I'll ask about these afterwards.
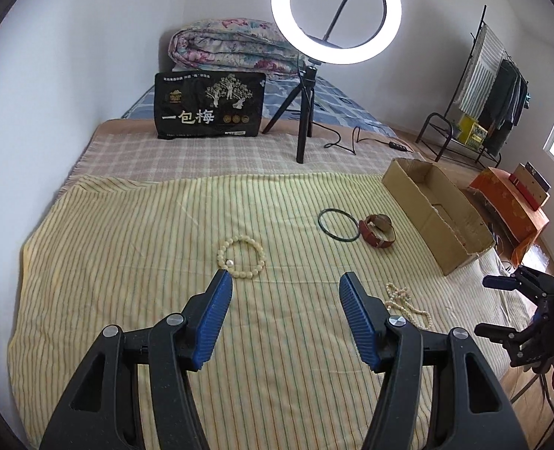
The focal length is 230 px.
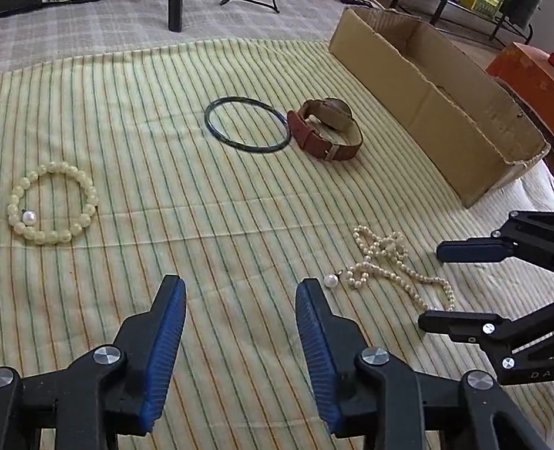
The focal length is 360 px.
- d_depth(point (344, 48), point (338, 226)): 12.6 centimeters.
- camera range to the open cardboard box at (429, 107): 30.4 centimeters.
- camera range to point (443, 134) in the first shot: 147.9 centimeters.
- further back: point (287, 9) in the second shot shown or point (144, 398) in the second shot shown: Point (287, 9) in the second shot shown.
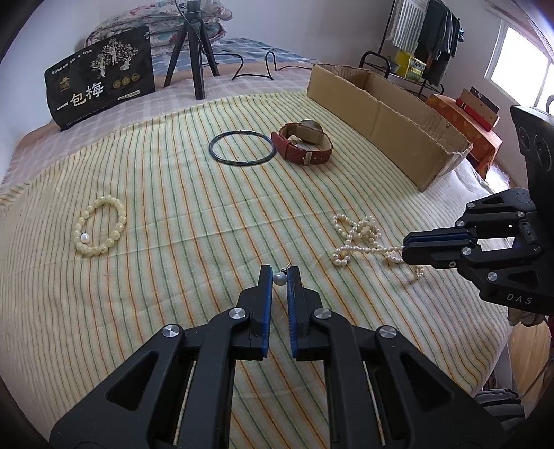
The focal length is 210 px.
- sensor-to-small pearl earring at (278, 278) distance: 11.6 centimeters.
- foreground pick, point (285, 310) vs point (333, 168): Point (285, 310).
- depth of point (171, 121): 23.2 centimeters.
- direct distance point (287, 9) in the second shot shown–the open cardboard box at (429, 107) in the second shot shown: 28.4 centimeters.
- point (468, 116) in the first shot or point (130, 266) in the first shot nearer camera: Point (130, 266) in the first shot.
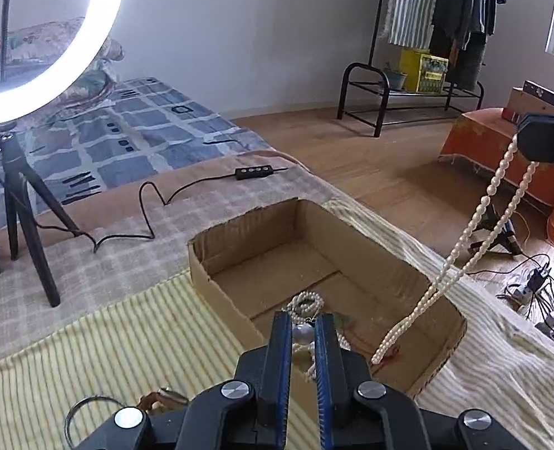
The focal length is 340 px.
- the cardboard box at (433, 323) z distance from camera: 32.3 centimeters.
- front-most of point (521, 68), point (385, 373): Point (385, 373).
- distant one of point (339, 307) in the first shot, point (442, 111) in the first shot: Point (442, 111) in the first shot.
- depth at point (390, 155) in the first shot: 57.4 centimeters.
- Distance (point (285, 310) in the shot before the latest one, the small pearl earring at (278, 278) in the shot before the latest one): 2.4 centimeters.
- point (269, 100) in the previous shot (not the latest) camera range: 28.6 centimeters.
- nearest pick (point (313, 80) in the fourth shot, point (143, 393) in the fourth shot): Point (143, 393) in the fourth shot.
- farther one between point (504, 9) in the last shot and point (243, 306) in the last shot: Point (504, 9) in the last shot.
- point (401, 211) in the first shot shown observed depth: 39.8 centimeters.
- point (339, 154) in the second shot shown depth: 27.7 centimeters.
